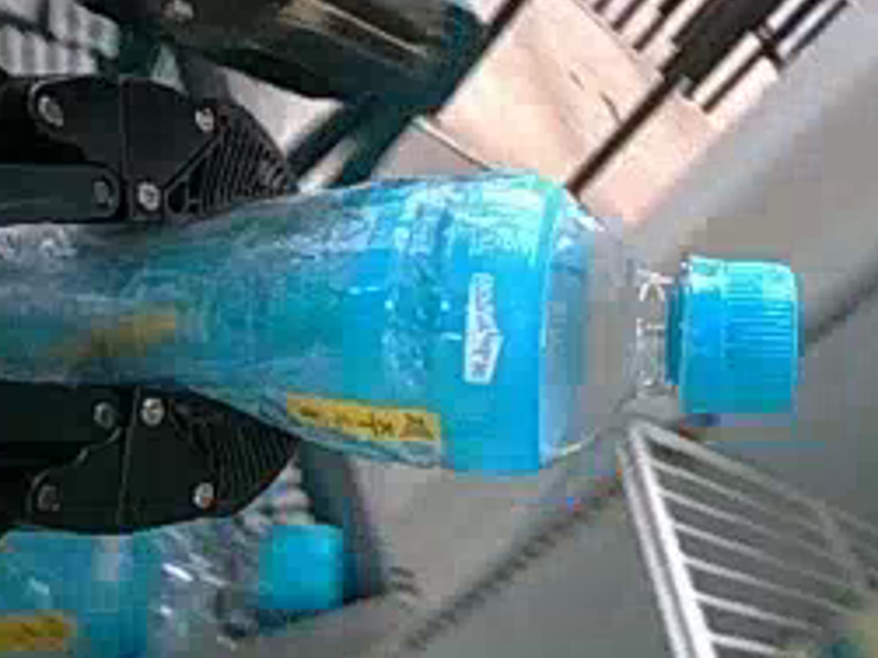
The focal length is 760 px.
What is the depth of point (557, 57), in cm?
199.2
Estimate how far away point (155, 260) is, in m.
0.152
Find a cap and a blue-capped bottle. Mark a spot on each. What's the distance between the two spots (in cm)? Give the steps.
Cap: at (732, 316), depth: about 14.0 cm
Blue-capped bottle: at (428, 320), depth: about 12.8 cm
Gap in the image plane: about 5.4 cm
Depth gap = 14.0 - 12.8 = 1.2 cm
Total distance = sqrt(gap in the image plane^2 + depth gap^2) = sqrt(5.4^2 + 1.2^2) = 5.5 cm
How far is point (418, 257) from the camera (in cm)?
13.1
